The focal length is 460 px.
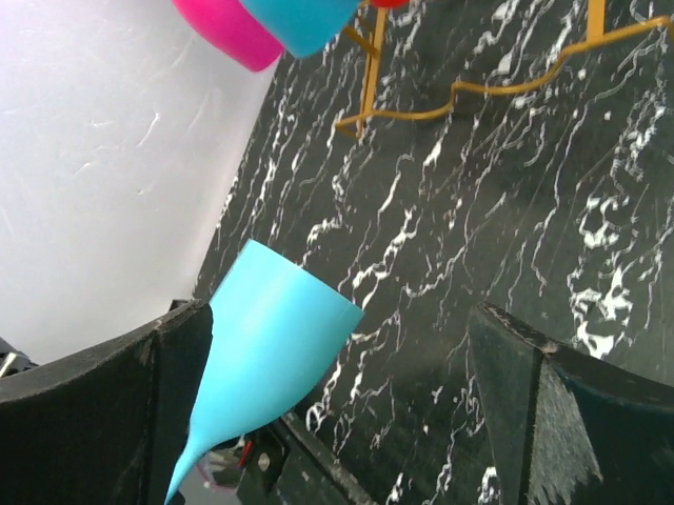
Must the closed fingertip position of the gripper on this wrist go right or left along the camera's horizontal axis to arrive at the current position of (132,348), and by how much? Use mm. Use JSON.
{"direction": "left", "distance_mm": 45}

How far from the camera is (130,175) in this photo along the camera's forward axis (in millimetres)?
710

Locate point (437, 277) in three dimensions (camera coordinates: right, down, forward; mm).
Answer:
(100, 25, 448)

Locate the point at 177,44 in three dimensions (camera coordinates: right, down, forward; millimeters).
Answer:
(-233, -305, 682)

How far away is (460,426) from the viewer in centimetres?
39.8

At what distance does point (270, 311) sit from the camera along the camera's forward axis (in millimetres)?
235

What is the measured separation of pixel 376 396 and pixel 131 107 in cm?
53.5

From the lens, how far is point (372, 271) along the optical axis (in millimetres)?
511

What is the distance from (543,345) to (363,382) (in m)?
0.408

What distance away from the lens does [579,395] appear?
0.074m

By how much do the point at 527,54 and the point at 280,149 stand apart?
379 millimetres

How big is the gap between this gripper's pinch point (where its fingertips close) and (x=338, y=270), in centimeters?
40.2

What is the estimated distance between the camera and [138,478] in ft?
0.334

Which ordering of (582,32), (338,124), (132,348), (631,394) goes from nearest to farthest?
(631,394)
(132,348)
(582,32)
(338,124)

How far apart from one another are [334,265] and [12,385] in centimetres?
47.9

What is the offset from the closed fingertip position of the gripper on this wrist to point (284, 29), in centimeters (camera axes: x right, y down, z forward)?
(-3.8, -18.0, 18.2)

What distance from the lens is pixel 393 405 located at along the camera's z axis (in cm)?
45.4

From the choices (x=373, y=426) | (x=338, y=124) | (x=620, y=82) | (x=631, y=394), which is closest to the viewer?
(x=631, y=394)

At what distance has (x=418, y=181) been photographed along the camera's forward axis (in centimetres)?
48.8

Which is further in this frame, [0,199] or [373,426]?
[0,199]

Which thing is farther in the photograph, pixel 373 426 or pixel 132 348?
pixel 373 426

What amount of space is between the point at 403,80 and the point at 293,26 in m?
0.238

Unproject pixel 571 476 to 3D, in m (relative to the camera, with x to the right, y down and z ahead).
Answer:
(0.041, 0.039, 0.077)

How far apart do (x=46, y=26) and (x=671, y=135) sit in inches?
27.46

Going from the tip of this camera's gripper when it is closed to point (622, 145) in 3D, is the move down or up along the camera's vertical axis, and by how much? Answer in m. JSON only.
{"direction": "up", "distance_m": 0.104}

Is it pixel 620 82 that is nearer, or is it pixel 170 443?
pixel 170 443

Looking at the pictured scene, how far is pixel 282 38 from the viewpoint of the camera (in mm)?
341
